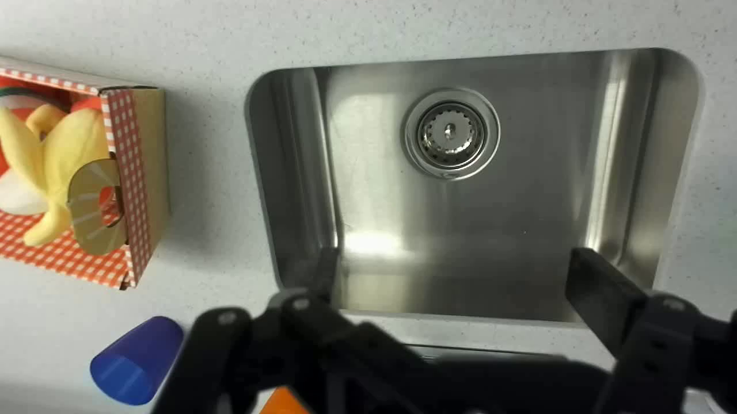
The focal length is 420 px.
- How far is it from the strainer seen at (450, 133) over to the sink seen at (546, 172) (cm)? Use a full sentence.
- From the strainer seen at (450, 133) to the sink seen at (546, 172) it is 12.7 cm.
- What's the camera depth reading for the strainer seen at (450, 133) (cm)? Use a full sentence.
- From where the picture was taken, the strainer seen at (450, 133) is about 53.8 cm away.
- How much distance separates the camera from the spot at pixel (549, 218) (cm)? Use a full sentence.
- The depth of the spot at pixel (549, 218) is 54.0 cm.
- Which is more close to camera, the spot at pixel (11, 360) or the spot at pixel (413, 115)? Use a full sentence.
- Between the spot at pixel (11, 360) and the spot at pixel (413, 115), the lens is nearest to the spot at pixel (413, 115).
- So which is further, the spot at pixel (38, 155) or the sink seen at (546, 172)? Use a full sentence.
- From the camera's viewpoint, the farther of the spot at pixel (38, 155) and the sink seen at (546, 172) is the sink seen at (546, 172).
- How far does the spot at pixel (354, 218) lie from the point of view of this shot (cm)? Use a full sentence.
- The camera's distance to the spot at pixel (354, 218) comes out to 58.9 cm.
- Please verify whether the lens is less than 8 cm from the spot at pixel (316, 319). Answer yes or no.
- No.
